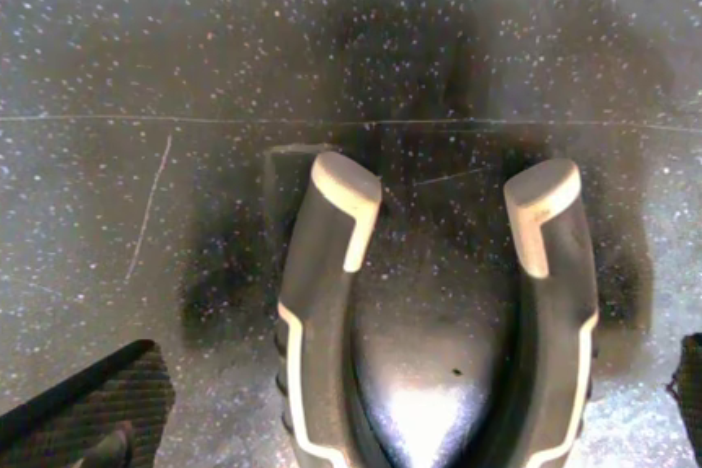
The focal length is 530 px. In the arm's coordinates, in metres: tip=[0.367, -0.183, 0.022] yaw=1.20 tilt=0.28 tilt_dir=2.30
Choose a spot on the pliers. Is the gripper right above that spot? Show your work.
Pliers: at (559, 310)
Where the gripper would land: (408, 344)
Error right in the picture ≈ 0.024 m
Error up in the picture ≈ 0.015 m
Picture right, in the arm's axes = (cos(yaw), sin(yaw)) = (cos(1.20), sin(1.20)) = (0.362, 0.932)
Picture up, in the arm's axes = (-sin(yaw), cos(yaw)) = (-0.932, 0.362)
Move = error right * picture right + error up * picture up = 0.024 * (0.362, 0.932) + 0.015 * (-0.932, 0.362) = (-0.005, 0.028) m
Goal = tip + move = (0.367, -0.183) + (-0.005, 0.028) = (0.362, -0.155) m
Distance to move = sqrt((-0.005)^2 + 0.028^2) = 0.028 m
Lined up (within 0.02 m)? 0.028 >= 0.02, so no
